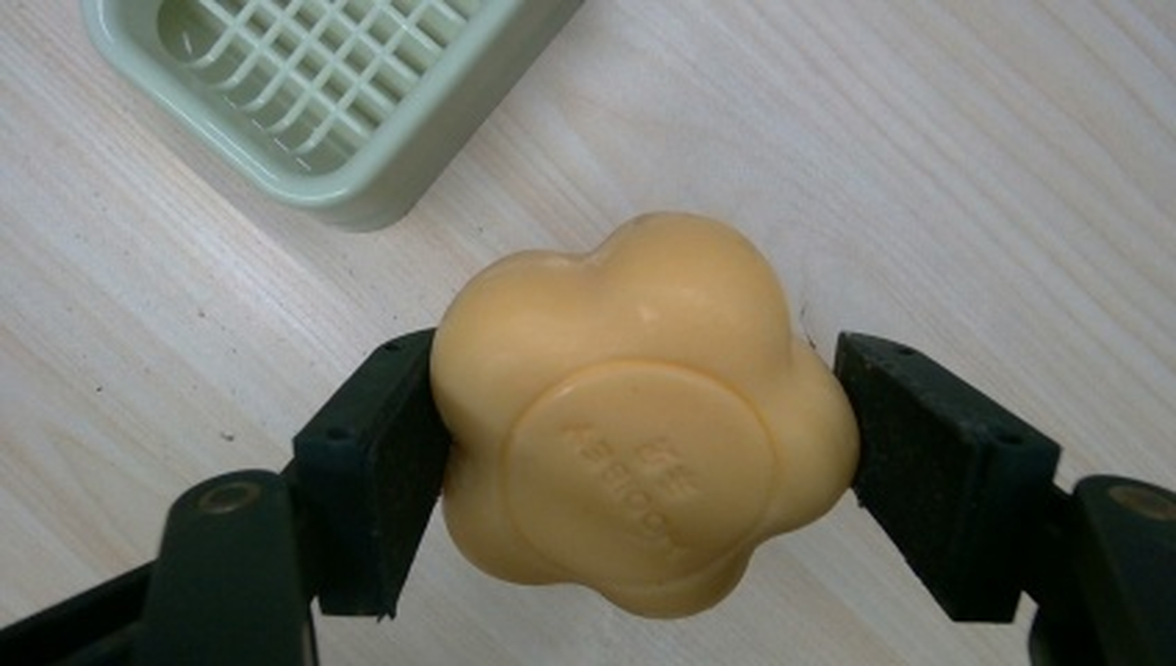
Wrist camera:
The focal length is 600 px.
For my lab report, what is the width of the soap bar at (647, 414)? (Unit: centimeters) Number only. 5.7
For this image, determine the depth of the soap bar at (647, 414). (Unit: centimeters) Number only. 7.4
